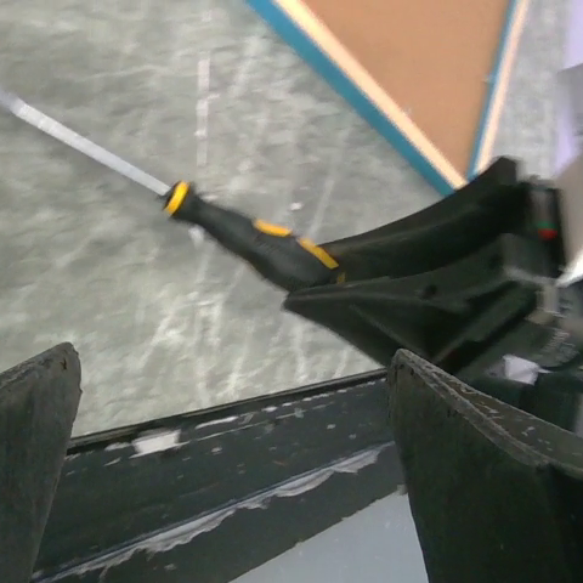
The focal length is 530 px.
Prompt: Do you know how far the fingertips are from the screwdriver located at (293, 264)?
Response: 12.9 cm

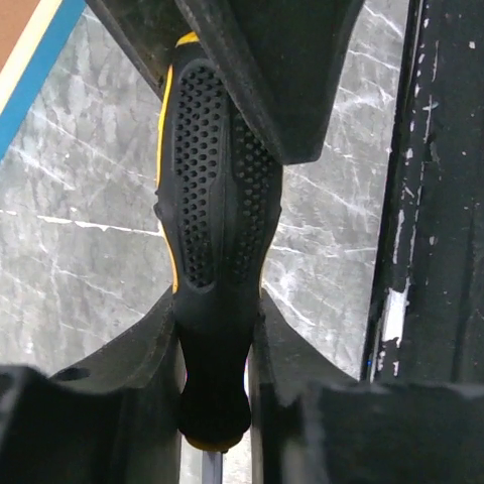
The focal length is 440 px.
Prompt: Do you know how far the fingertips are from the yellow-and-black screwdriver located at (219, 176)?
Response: 6.6 cm

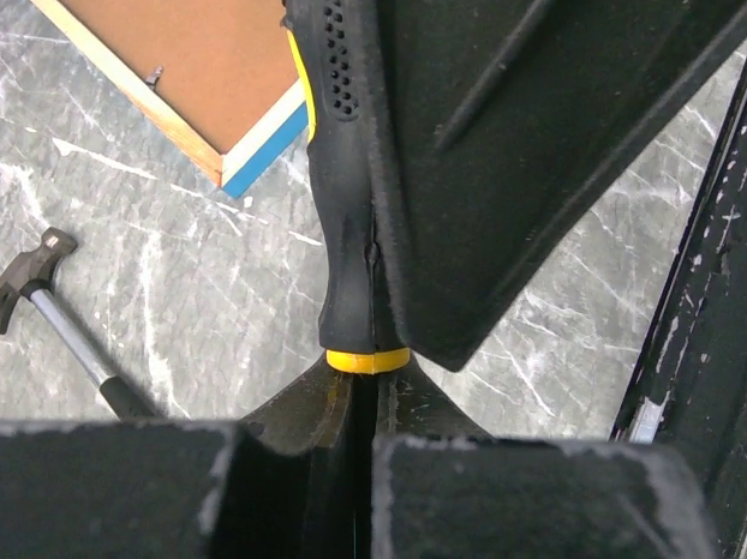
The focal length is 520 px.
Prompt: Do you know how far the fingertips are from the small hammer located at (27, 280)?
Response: 31.1 cm

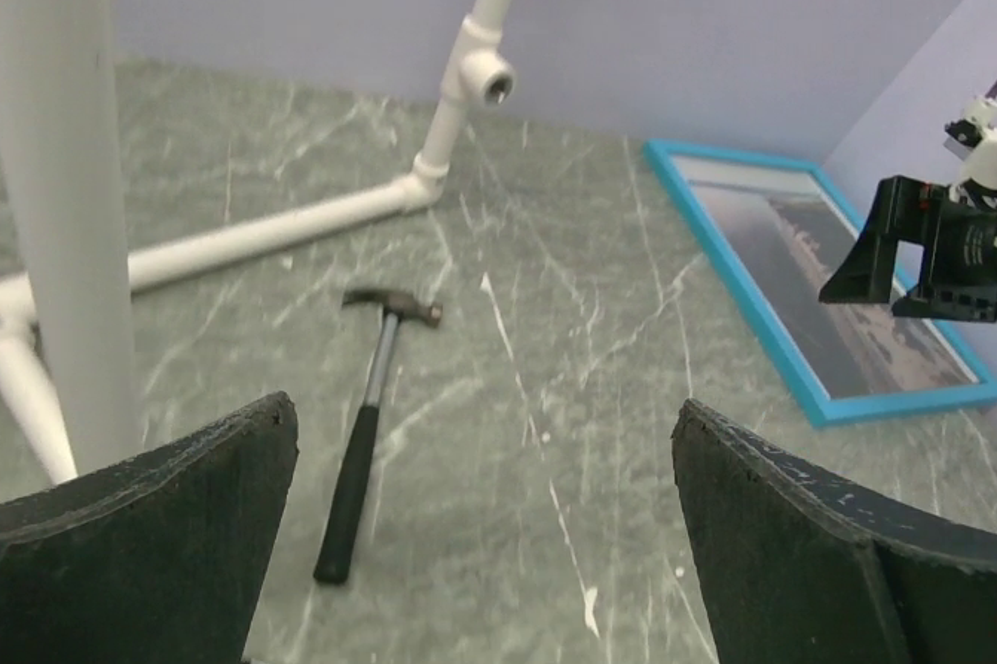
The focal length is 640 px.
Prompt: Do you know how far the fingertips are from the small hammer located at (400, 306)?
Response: 38.8 cm

